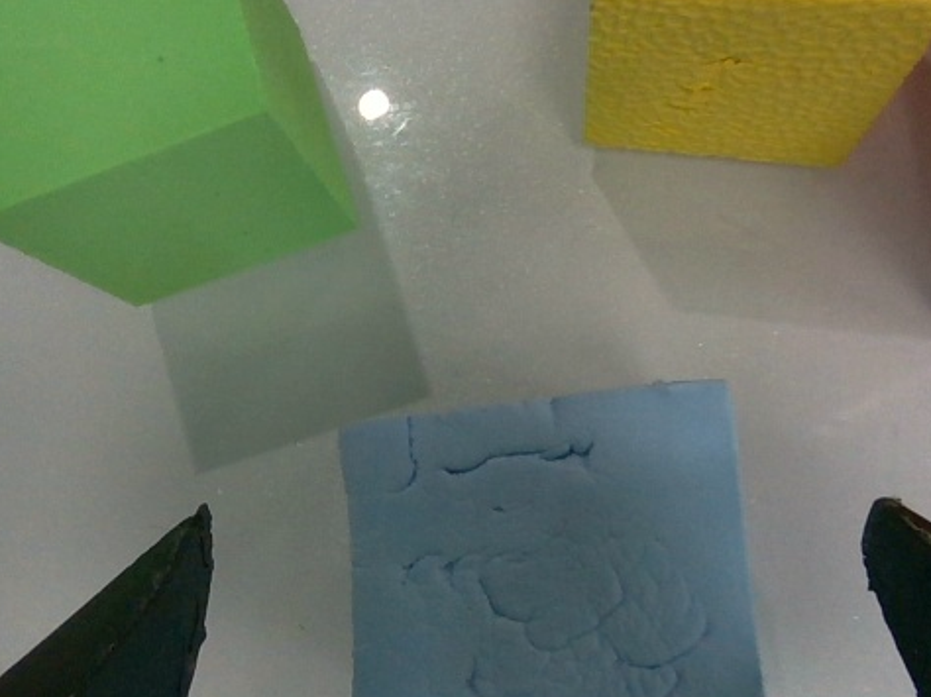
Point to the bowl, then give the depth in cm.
I don't see a bowl.
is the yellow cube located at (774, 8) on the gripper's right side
yes
